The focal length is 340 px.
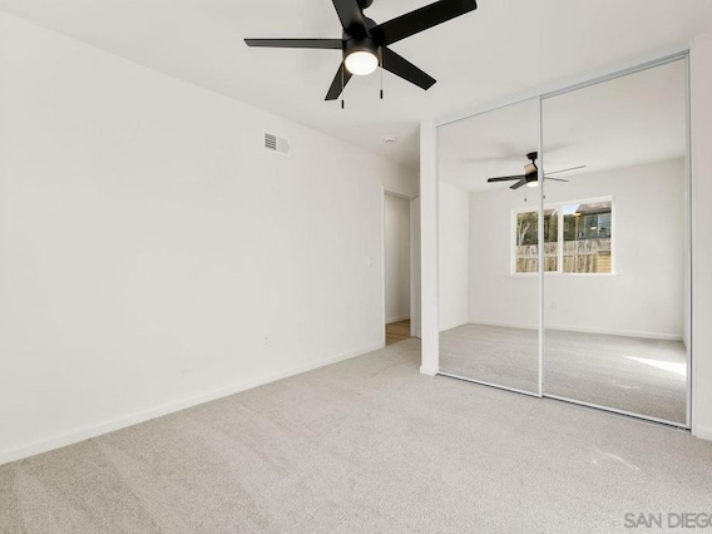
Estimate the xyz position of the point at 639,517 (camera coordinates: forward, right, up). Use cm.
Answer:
(143, 127, -111)

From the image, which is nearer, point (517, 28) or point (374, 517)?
point (374, 517)

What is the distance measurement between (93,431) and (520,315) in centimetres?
358

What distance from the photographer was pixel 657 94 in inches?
94.2

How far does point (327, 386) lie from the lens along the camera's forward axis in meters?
3.22

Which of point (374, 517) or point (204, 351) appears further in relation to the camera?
point (204, 351)

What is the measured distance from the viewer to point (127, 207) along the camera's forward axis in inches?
101

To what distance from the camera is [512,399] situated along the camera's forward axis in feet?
9.24

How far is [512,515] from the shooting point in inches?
58.5

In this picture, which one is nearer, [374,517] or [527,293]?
[374,517]

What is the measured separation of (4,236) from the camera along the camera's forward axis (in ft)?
6.95

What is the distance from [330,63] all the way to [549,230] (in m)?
2.29

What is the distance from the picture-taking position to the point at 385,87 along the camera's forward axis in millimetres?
2825

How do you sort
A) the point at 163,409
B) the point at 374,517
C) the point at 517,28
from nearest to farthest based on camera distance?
the point at 374,517
the point at 517,28
the point at 163,409

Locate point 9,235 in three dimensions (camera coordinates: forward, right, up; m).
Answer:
(2.13, -2.06, 0.19)

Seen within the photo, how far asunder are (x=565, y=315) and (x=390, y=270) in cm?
413

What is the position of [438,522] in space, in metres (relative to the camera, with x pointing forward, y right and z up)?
(1.47, 0.37, -1.12)

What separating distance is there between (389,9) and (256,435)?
2823 mm

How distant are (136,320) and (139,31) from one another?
77.3 inches

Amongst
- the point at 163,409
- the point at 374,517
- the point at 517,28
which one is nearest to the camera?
the point at 374,517

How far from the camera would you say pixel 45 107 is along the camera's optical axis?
2.26m

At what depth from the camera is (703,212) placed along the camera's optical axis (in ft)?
6.78

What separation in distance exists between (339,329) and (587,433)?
2619 millimetres
